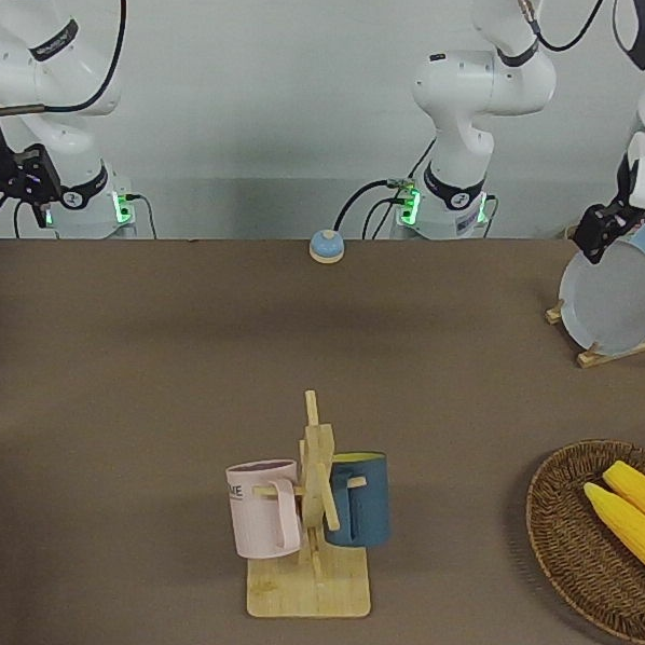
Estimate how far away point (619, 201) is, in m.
0.71
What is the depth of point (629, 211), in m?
0.71
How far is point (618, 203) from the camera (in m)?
0.72
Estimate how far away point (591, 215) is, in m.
0.72
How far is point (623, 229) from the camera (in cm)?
73.6
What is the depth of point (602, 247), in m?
0.76
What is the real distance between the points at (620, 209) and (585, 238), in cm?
5.1
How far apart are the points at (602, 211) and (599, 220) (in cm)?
1.0
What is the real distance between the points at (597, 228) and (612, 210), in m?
0.02
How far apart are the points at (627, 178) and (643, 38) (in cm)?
14.7
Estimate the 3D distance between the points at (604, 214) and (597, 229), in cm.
1.7
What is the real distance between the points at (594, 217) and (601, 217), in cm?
0.7
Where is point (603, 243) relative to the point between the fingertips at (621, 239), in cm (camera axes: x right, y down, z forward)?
-4.9, 1.3, -5.4
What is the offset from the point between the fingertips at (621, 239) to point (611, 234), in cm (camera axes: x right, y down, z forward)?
-4.4, 0.5, -6.0
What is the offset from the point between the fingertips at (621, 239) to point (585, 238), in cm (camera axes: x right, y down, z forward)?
-6.9, 0.8, -5.1
